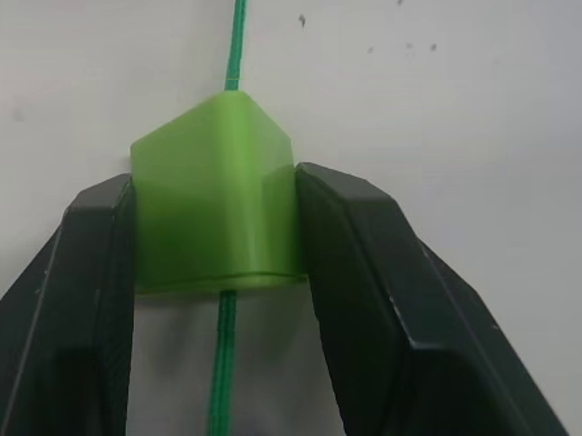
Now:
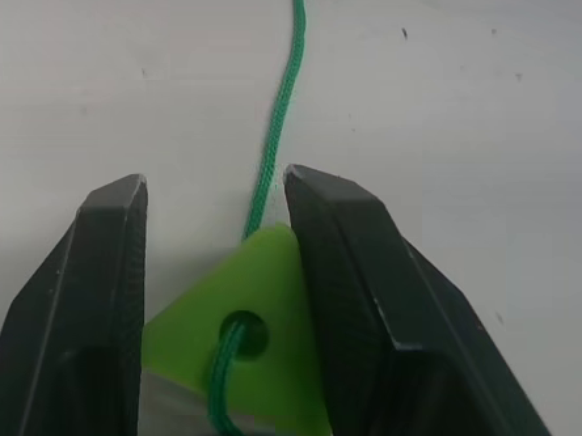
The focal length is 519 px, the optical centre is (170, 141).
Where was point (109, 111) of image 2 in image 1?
[6, 130]
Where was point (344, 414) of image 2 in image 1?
on the gripper
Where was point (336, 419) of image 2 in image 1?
on the gripper
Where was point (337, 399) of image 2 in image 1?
on the gripper
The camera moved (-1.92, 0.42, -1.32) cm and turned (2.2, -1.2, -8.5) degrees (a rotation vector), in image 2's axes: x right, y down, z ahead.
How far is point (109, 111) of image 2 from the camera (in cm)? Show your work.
In image 1: (6, 130)
Lens distortion: small
Corrected for the turn = (6, 130) rotated by (-2.2, 1.2, 8.5) degrees = (20, 127)
Shift in x = 20 - 109 = -89 px
Pixels from centre = 20 - 170 = -150 px
Depth = (focal length * move right - pixels from centre * move ahead) / shift = (519 * (-1.92) - (-150) * (-1.32)) / (-89) = (-996.48 - 198) / (-89) = -1194.48 / (-89) = 13.4 cm
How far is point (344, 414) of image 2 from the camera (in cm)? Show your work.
In image 1: it moves with the camera, so can't triangulate
Depth by eye: about 6.6 cm
